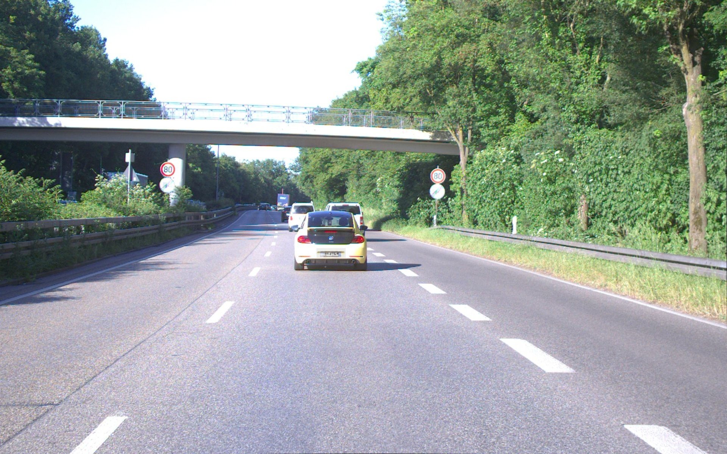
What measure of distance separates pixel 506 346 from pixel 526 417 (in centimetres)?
518

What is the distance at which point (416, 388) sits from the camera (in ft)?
37.4

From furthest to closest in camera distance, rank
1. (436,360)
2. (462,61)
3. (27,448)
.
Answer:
(462,61), (436,360), (27,448)

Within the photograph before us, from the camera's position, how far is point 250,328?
1695 centimetres

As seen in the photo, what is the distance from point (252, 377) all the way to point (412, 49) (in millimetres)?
53615

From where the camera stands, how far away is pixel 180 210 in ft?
207

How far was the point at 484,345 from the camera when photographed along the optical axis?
15.0 meters

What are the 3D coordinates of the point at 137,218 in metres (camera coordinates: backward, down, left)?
(-45.40, -0.15, 7.82)

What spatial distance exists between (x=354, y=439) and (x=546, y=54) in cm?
4021

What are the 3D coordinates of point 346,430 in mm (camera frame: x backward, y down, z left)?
(-9113, 1453, 105)

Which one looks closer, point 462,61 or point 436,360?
point 436,360

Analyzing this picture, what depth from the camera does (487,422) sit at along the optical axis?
954 centimetres

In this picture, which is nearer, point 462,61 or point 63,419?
point 63,419

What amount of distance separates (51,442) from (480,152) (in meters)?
58.6

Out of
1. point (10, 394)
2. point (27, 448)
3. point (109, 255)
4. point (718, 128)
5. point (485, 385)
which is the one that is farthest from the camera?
point (109, 255)

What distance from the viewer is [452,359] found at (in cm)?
1365

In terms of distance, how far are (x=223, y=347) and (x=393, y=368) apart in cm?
257

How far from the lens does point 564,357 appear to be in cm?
1397

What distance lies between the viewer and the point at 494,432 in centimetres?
920

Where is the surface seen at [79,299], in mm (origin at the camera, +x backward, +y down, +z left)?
(-21924, 1285, 4757)

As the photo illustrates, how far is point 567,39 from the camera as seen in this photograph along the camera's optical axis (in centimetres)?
4172

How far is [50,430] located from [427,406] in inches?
115
